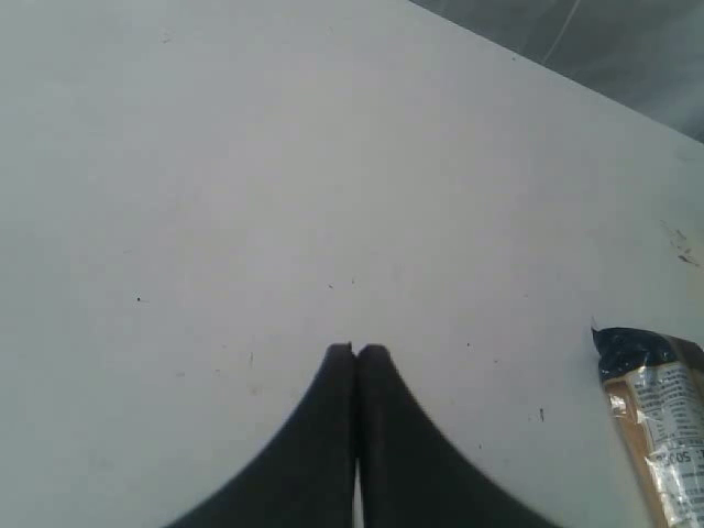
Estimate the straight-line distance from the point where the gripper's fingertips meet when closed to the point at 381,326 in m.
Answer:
0.190

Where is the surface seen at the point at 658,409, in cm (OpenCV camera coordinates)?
(17.0, 9.4, 30.3)

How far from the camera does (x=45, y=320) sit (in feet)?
0.808

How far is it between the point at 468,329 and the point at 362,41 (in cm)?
32.7

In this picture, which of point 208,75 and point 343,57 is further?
point 343,57

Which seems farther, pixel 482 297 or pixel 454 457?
pixel 482 297

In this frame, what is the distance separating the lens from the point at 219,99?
0.398 m

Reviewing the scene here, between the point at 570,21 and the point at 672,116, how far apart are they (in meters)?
0.184

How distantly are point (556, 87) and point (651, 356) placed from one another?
386 millimetres

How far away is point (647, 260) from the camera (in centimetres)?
44.5

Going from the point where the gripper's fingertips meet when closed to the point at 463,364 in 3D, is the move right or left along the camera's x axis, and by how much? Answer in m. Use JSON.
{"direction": "right", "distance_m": 0.063}

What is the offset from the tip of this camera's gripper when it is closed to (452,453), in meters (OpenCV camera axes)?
(0.013, -0.002, -0.043)

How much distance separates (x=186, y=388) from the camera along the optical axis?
0.811 ft

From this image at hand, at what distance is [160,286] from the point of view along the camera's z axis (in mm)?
278

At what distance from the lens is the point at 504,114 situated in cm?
53.0

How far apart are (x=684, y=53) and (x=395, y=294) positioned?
0.553 metres

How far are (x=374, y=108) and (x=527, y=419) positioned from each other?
27.6cm

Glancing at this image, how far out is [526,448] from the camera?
28.8 centimetres

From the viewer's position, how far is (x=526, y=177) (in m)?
0.468

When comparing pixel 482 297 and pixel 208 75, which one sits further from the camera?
pixel 208 75

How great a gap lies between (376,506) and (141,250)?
25.3cm

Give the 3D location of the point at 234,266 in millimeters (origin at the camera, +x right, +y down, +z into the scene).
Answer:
(-64, 15, 302)

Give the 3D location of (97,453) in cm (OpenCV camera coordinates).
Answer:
(-10.1, 8.6, 21.9)

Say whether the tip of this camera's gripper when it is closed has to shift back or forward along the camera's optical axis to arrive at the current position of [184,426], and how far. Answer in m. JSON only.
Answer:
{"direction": "forward", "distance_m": 0.116}

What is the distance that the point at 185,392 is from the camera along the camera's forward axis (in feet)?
0.806

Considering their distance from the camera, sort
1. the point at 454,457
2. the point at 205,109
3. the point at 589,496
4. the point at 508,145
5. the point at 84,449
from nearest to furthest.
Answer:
1. the point at 454,457
2. the point at 84,449
3. the point at 589,496
4. the point at 205,109
5. the point at 508,145

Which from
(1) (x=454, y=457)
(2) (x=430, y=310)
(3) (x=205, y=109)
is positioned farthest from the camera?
(3) (x=205, y=109)
